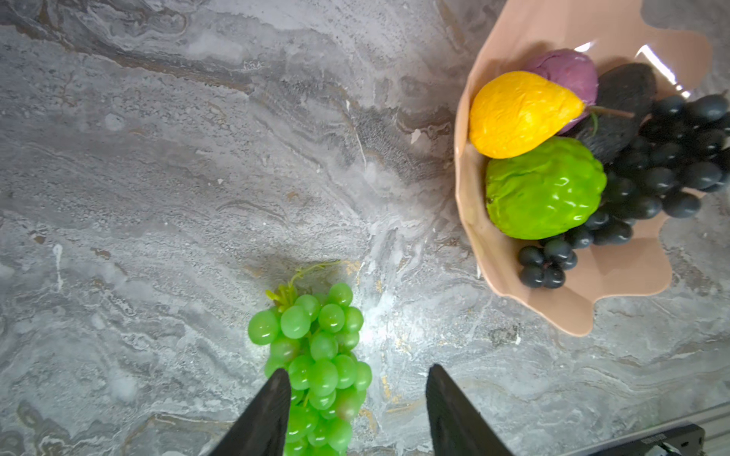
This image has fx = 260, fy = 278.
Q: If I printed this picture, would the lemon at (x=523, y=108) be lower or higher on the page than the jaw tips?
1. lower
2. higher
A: 2
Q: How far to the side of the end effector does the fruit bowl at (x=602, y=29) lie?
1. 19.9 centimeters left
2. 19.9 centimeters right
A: 2
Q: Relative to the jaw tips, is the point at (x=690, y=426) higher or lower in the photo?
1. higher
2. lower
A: 2
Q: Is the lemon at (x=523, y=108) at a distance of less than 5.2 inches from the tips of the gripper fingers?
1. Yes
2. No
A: 2
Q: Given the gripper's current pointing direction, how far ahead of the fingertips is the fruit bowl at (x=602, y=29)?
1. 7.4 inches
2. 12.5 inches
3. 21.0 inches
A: 1
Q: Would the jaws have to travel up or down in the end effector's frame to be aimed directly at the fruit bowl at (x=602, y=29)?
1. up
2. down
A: 1
